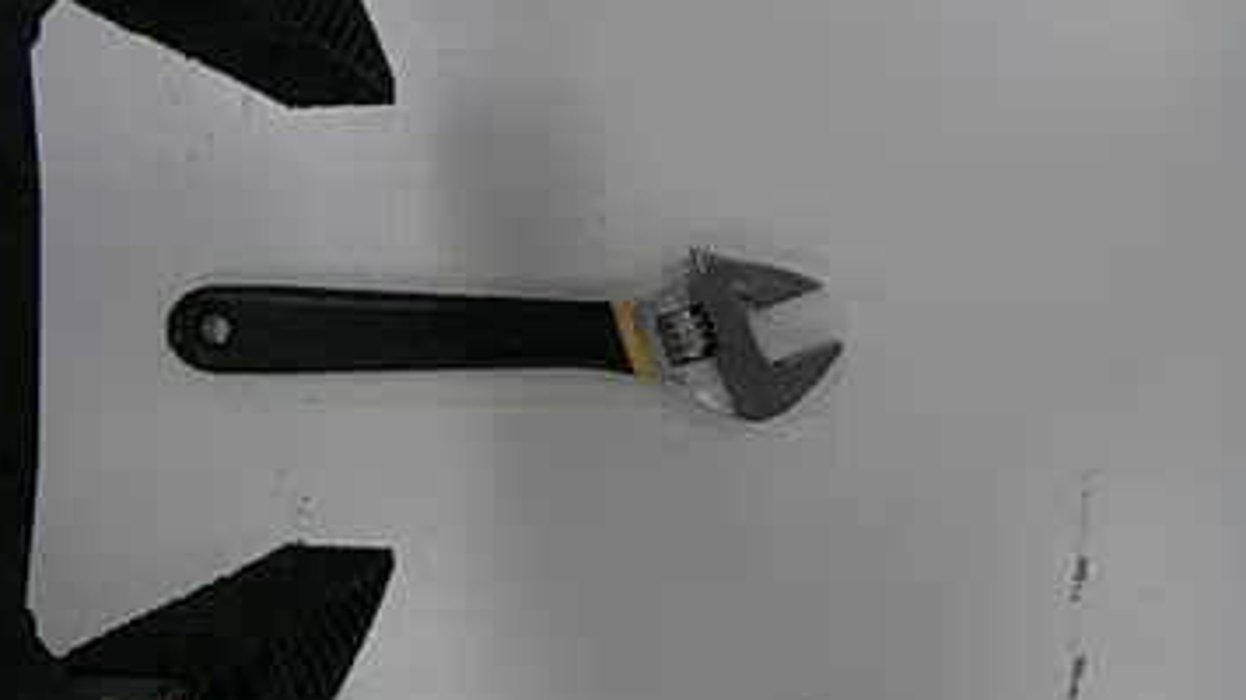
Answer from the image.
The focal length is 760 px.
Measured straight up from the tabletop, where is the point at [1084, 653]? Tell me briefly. It's 0.0 cm up.
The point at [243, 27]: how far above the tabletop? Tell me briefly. Its height is 5.4 cm.
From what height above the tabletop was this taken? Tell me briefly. The camera is at 23.1 cm.
